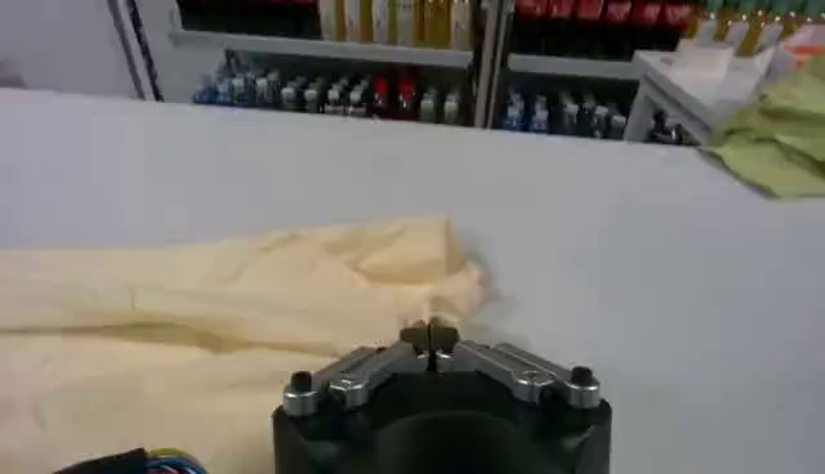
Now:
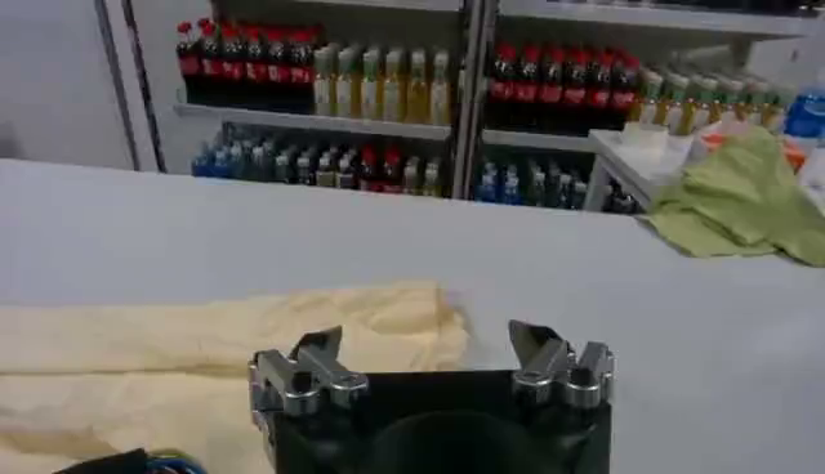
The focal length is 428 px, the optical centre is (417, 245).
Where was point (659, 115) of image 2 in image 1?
[719, 32]
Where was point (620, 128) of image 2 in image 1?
[673, 48]
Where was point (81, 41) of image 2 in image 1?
out of view
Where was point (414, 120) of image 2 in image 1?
[431, 44]
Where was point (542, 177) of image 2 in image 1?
[574, 109]
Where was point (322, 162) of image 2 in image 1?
[332, 95]
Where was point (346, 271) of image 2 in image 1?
[336, 212]
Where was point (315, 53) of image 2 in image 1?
out of view
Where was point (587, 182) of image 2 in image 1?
[626, 115]
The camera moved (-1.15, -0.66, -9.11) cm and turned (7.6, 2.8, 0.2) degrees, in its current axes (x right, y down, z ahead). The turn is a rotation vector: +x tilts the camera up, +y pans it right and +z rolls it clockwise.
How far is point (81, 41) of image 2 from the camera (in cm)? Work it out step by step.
Match in image 1: out of view, so can't triangulate
Depth by eye ~ 191.1 cm
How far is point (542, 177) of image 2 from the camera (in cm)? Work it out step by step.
Match in image 1: (574, 109)
Lens distortion: small
Without the rotation = (574, 109) rotated by (-7.6, -2.8, -0.2) degrees = (546, 170)
Shift in y = 170 - 177 = -7 px, too small to triangulate
Depth by eye ~ 136.3 cm
